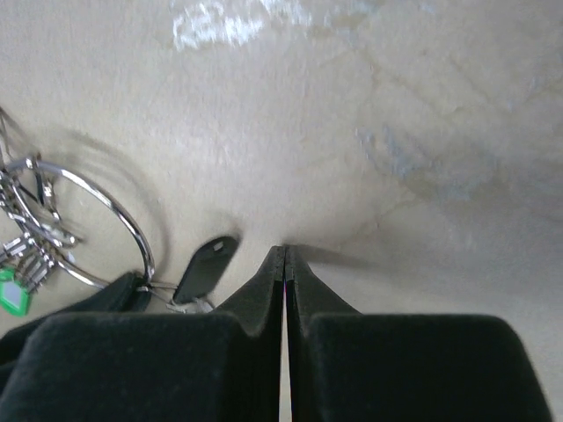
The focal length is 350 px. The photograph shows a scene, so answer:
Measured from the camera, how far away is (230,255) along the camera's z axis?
0.16m

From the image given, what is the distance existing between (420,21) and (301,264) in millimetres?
83

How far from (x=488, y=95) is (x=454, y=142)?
0.055ft

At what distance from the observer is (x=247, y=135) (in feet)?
0.43

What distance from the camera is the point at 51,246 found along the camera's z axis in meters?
0.20

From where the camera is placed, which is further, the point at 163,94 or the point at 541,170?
the point at 163,94

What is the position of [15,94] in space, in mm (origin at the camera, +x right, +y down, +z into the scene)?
(-121, -54, 152)

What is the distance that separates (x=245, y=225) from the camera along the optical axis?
0.500ft

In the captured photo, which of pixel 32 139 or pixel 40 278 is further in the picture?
pixel 40 278

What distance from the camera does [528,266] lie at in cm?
12.7

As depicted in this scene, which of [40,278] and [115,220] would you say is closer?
[115,220]

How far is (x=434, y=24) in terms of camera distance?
100 millimetres

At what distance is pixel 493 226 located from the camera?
0.12 m

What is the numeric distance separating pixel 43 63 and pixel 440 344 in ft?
0.57

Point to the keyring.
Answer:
(147,260)

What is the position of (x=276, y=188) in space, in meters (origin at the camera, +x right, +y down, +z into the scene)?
(-0.004, -0.011, 0.140)

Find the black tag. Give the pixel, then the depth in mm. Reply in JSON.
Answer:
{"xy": [207, 266], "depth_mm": 156}

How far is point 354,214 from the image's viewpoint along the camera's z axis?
136 mm

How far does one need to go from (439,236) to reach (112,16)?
14.6 centimetres
